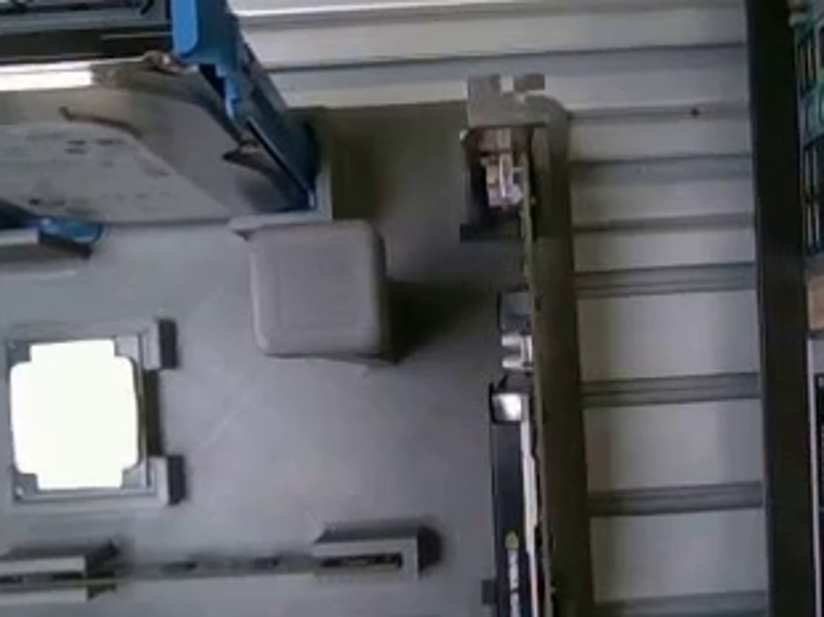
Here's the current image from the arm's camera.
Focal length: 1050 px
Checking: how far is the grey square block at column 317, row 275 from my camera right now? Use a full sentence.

Relative to the camera, the grey square block at column 317, row 275 sits at a depth of 9.0 inches.

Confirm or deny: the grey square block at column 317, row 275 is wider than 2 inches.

No.

